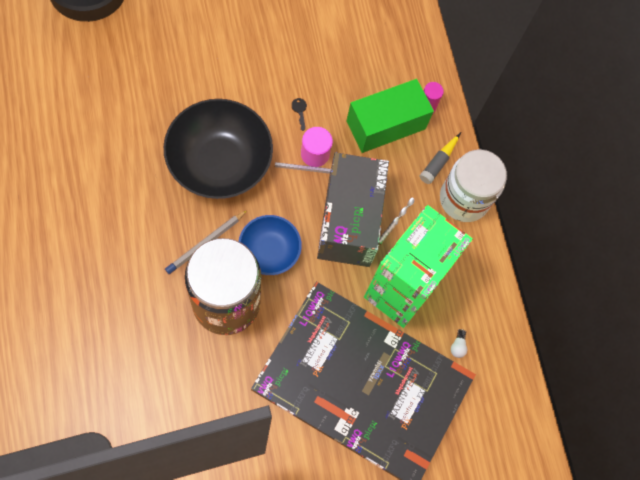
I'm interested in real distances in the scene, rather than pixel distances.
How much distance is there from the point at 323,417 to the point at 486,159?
0.378 m

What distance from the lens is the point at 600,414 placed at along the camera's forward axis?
172.1cm

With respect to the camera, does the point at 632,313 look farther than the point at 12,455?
Yes

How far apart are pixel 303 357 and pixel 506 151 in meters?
1.093

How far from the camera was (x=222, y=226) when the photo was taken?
1.104 m

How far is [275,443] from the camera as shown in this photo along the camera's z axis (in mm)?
1034

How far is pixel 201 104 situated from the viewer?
1.123 meters

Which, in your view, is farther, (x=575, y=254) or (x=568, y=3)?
(x=575, y=254)

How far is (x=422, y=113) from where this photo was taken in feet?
3.692

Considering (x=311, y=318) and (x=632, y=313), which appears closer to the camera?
(x=311, y=318)

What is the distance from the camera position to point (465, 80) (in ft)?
7.207

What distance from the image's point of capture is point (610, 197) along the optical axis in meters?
1.522

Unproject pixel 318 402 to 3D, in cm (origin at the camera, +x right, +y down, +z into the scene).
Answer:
(-0.2, 19.8, 103.7)

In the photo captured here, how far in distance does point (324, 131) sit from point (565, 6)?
694 mm

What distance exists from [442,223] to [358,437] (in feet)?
0.916

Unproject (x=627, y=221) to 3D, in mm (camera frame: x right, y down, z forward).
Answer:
(532, -32, 1476)

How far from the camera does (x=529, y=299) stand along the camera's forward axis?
2.000m
